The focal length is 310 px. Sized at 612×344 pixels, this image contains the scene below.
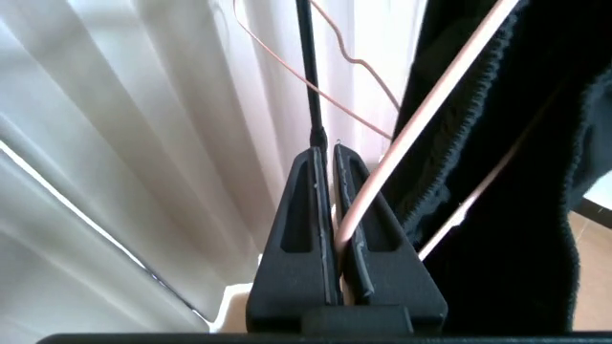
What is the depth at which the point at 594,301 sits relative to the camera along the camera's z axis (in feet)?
3.35

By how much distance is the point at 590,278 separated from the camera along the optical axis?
3.503 feet

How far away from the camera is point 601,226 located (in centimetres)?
117.0

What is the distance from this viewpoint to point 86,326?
72.7cm

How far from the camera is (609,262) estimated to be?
109.2cm

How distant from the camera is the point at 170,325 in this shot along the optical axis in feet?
3.17

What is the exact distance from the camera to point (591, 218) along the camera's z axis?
1.18m

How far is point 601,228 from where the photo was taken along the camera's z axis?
1167 millimetres
